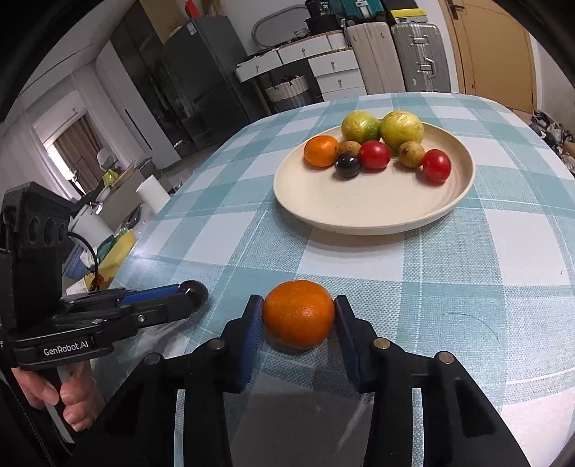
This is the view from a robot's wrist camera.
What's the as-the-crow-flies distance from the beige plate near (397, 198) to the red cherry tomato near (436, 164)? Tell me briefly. Around 4.8 centimetres.
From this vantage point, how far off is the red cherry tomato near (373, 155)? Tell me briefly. It's about 18.9 centimetres away.
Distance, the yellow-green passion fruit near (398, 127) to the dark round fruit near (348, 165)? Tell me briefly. My estimate is 6.8 centimetres.
